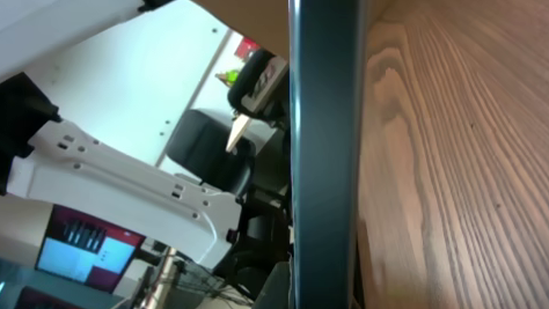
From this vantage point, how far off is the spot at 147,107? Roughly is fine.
8 feet
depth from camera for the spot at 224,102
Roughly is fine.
8 feet
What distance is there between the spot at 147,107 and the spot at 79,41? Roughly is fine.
8 feet
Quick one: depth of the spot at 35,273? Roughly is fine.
5 feet
